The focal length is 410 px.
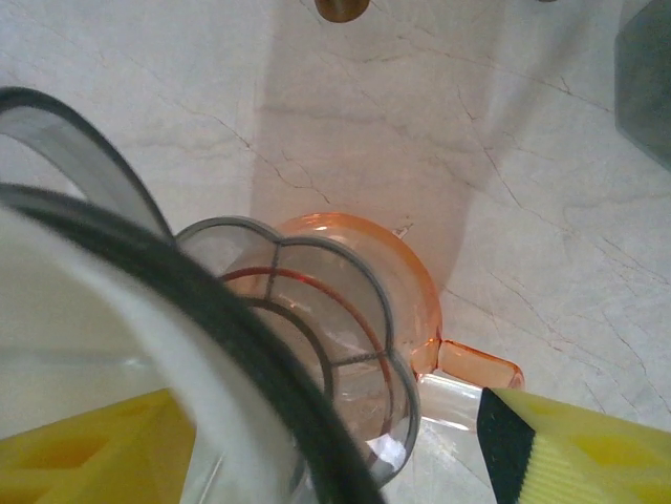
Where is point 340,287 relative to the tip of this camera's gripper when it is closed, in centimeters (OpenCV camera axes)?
(0.1, -2.6, 2.0)

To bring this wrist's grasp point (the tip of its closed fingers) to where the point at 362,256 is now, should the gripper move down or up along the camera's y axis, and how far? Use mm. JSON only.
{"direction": "up", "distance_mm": 33}

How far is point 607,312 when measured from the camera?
0.179 metres

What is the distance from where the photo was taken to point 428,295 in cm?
19.6

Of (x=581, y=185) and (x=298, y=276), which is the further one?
(x=581, y=185)

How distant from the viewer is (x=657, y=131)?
165 millimetres

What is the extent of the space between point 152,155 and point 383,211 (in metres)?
0.130

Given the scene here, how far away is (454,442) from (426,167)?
0.135 m

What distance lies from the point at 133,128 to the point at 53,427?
0.633 ft

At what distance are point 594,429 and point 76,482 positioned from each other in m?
0.082

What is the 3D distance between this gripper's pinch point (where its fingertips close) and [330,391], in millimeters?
21

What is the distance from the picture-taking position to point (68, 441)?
0.232ft

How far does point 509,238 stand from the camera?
7.30 inches

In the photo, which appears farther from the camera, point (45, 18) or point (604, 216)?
point (45, 18)

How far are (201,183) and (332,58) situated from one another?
0.092 m

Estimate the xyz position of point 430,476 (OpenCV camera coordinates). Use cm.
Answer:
(5.1, 11.3, 20.8)

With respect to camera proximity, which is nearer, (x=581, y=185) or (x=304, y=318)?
(x=304, y=318)

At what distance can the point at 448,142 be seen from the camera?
7.36 inches

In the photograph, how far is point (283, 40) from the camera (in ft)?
0.655

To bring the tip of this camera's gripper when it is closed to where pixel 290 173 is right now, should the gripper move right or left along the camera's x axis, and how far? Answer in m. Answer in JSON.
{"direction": "left", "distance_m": 0.021}

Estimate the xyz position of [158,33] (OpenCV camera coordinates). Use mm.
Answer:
(-91, -116, 215)

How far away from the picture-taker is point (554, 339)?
186 millimetres

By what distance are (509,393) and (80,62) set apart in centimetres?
26.6

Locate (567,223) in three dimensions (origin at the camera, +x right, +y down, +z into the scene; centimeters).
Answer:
(10.4, -1.3, 17.9)

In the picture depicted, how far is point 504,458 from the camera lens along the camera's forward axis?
3.19 inches

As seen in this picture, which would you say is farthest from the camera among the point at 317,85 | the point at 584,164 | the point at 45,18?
the point at 45,18

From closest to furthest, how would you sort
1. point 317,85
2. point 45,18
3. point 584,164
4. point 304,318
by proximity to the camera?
point 304,318
point 584,164
point 317,85
point 45,18
